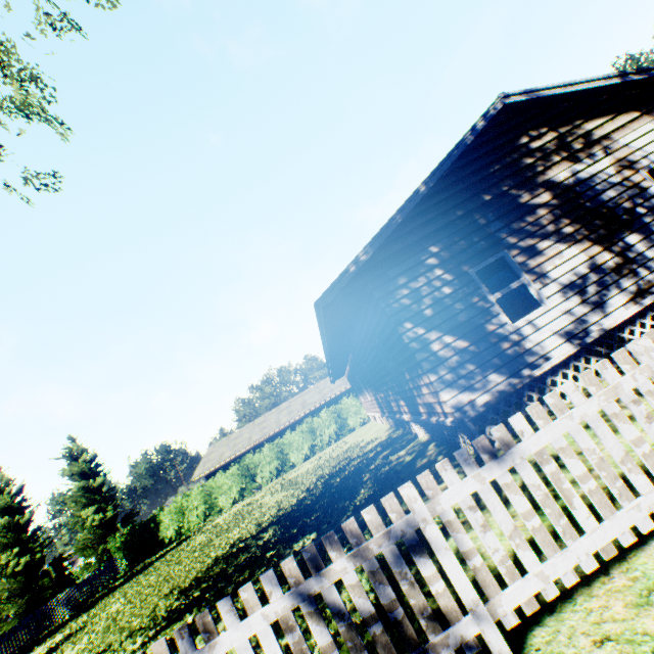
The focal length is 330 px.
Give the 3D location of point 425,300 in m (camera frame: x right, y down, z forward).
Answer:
(2.17, -0.57, 7.21)

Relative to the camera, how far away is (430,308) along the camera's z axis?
23.5 feet

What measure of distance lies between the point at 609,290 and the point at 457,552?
6.54m

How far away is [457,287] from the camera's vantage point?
23.8 ft

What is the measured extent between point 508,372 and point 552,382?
114 inches

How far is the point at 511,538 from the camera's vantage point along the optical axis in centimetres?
264

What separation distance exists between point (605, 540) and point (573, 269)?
648 centimetres

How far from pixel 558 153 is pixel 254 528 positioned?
1507cm

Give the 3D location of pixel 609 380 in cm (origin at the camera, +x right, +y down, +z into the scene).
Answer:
(251, 48, 291)

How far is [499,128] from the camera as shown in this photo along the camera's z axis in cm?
827

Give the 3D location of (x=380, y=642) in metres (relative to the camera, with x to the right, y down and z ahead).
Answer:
(0.41, 2.41, 2.50)

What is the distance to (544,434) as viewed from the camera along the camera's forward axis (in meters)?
2.78

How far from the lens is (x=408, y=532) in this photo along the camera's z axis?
2635 mm

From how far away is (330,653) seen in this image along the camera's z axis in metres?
2.49

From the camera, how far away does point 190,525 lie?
1012 inches

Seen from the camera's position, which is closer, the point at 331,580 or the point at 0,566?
the point at 331,580

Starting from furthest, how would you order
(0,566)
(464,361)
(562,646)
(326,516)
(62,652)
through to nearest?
(0,566)
(62,652)
(326,516)
(464,361)
(562,646)

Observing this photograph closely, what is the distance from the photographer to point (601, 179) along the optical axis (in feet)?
25.7

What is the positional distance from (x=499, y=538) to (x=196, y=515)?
1151 inches

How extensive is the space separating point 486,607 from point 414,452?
307 inches

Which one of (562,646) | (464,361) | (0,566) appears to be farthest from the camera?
(0,566)

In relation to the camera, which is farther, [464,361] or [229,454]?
[229,454]

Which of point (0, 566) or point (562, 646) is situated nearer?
point (562, 646)
